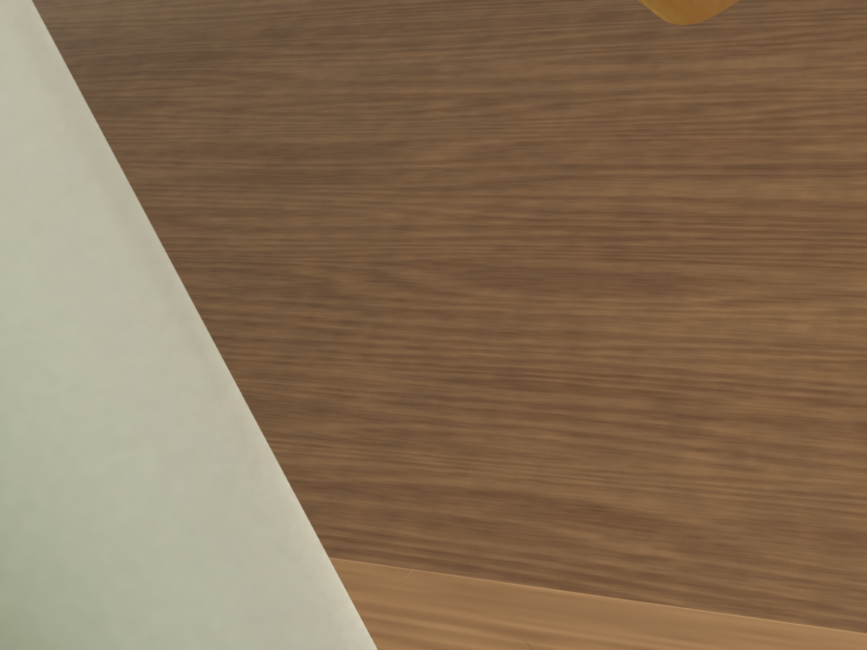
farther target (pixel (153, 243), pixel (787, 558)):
pixel (787, 558)
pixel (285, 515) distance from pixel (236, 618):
0.021m
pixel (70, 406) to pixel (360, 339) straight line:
1.988m
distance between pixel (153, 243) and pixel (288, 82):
2.614m
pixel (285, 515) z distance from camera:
0.242m
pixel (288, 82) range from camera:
2.785m
